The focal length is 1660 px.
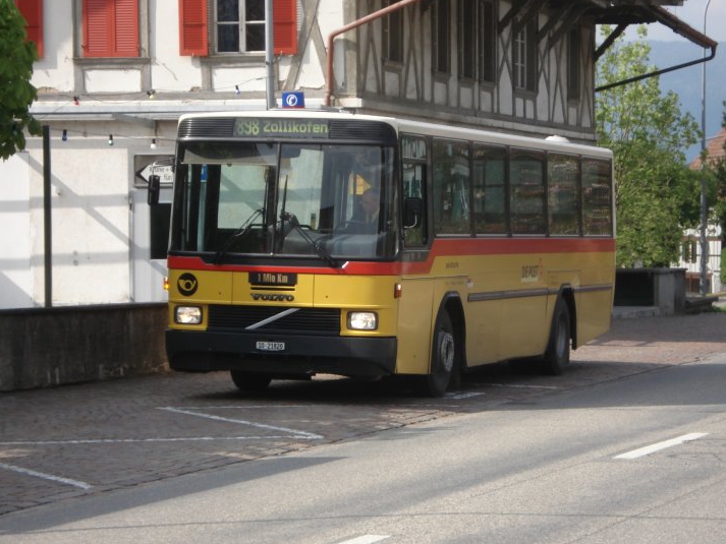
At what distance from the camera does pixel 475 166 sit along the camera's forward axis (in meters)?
18.1

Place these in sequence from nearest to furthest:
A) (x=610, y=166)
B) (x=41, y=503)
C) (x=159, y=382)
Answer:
1. (x=41, y=503)
2. (x=159, y=382)
3. (x=610, y=166)

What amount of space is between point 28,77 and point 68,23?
44.0 ft

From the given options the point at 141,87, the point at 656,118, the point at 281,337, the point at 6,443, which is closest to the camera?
the point at 6,443

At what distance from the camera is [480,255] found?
1803 centimetres

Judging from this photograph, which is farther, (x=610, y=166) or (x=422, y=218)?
(x=610, y=166)

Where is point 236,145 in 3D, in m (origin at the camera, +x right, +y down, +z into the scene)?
(-1.24, -1.24, 16.32)

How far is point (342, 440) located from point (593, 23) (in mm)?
28941

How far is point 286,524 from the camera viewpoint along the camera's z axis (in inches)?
353

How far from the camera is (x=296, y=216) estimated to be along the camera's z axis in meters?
15.9

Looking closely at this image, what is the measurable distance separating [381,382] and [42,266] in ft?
35.4

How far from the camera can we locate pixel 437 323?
16810 mm

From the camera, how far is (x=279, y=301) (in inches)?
624

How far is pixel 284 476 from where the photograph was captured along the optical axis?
11.1 m

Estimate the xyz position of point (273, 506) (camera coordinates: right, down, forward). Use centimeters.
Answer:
(-52, 137, 963)

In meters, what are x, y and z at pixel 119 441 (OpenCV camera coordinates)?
(-1.94, 1.35, 13.21)

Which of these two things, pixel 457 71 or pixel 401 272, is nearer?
pixel 401 272

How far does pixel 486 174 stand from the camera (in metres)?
18.4

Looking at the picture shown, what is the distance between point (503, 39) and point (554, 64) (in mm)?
3584

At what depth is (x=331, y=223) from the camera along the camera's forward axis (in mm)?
15776

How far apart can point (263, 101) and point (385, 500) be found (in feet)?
60.5

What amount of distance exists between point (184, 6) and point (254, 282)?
12621 mm
